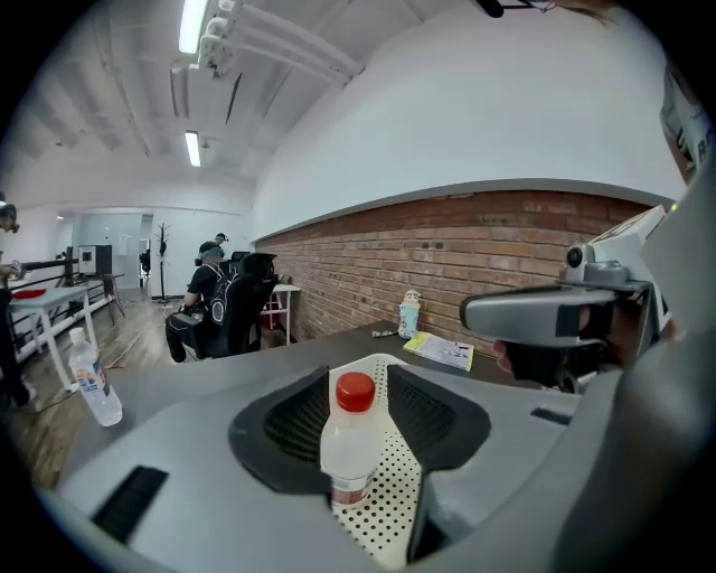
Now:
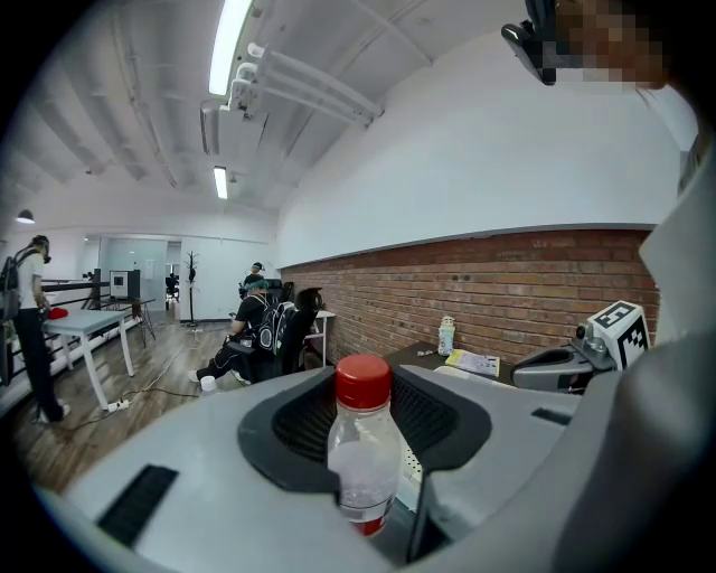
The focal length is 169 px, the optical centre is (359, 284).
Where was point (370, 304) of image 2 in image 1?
[334, 277]
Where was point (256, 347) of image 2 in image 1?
[206, 320]
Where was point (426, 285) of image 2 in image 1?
[392, 255]
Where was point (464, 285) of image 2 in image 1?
[436, 255]
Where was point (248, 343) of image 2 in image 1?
[200, 316]
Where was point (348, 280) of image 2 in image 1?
[314, 250]
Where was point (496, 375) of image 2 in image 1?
[467, 368]
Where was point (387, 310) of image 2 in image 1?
[350, 284]
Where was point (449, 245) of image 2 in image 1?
[421, 206]
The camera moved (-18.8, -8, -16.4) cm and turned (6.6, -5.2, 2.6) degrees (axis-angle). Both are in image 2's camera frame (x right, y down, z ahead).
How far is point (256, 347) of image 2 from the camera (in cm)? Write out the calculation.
Match in image 1: (206, 320)
Lens distortion: too large to triangulate
Estimated depth ≈ 125.0 cm
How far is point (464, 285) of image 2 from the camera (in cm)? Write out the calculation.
Match in image 1: (436, 255)
Lens distortion: too large to triangulate
Estimated depth ≈ 90.9 cm
